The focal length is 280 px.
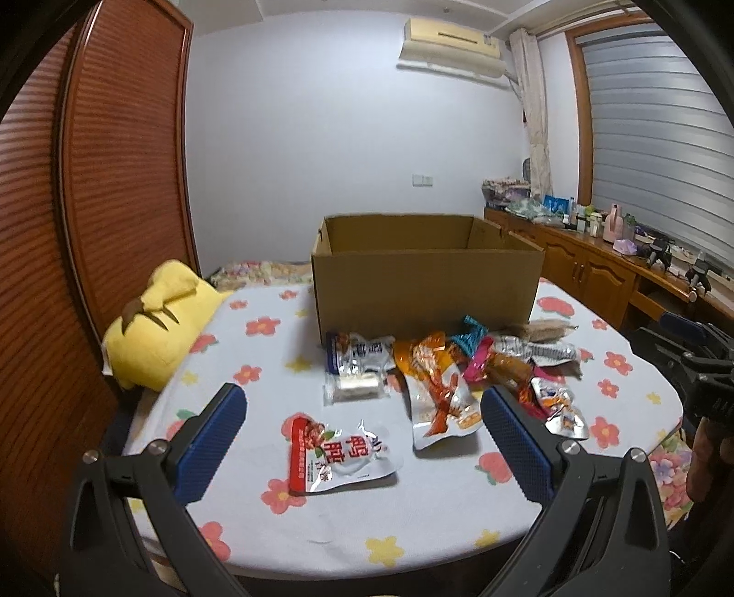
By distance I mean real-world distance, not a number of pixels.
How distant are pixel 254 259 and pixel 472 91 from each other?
90.87 inches

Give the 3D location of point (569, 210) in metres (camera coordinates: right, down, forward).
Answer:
(1.455, -0.676, 1.542)

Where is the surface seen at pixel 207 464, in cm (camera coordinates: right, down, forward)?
(-5.0, 5.1, 6.9)

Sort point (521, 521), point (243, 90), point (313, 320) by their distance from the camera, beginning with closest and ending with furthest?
1. point (521, 521)
2. point (313, 320)
3. point (243, 90)

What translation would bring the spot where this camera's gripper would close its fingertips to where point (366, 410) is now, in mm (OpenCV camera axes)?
(2, 67, 130)

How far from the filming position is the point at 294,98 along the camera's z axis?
162.4 centimetres

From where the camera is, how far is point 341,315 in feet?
1.097

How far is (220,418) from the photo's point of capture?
83 mm

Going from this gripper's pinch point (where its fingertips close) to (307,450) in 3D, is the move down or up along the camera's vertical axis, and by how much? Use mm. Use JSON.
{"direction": "down", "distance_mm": 83}

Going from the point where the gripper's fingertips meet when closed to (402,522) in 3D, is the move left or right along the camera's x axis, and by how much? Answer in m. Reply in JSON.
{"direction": "right", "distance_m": 0.027}

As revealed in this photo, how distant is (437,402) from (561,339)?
0.247 m

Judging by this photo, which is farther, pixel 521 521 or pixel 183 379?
pixel 183 379

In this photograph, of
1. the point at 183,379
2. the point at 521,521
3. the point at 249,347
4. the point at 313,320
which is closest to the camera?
the point at 521,521

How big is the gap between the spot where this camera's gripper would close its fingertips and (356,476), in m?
0.114

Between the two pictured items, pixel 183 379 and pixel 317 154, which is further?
pixel 317 154

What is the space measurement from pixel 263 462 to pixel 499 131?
265.3 cm

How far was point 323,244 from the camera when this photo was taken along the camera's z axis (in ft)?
1.307

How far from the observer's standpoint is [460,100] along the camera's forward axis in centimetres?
175.4

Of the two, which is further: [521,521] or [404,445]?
[404,445]

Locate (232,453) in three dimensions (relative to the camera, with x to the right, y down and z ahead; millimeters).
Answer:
(-119, 132, 207)

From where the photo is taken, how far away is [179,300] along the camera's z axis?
60.0 centimetres

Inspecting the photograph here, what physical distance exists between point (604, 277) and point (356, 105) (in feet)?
6.473

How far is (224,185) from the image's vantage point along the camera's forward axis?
6.023 ft

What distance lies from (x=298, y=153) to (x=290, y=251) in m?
0.779

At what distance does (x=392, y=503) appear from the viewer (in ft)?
0.567

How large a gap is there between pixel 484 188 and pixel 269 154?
173.5 cm

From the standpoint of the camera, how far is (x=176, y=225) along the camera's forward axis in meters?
0.973
